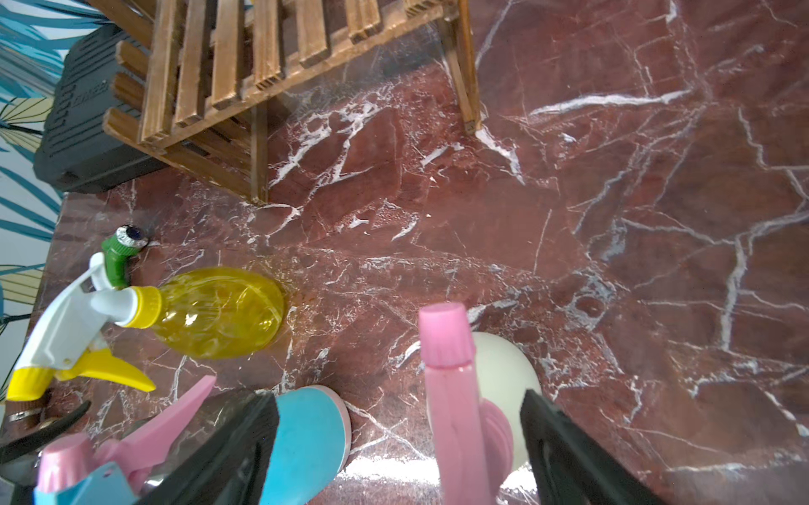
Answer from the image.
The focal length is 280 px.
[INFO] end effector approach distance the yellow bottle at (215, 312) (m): 0.148
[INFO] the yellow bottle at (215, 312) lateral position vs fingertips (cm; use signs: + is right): -17.3
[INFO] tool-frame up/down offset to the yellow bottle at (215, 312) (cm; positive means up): -8.1
